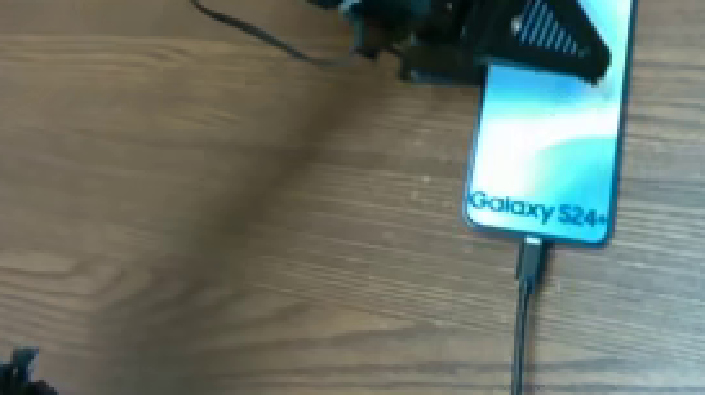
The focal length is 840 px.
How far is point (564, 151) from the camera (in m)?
0.443
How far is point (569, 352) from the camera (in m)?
0.421
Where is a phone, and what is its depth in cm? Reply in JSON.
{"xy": [541, 192], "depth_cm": 43.8}
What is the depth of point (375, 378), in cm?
45.6
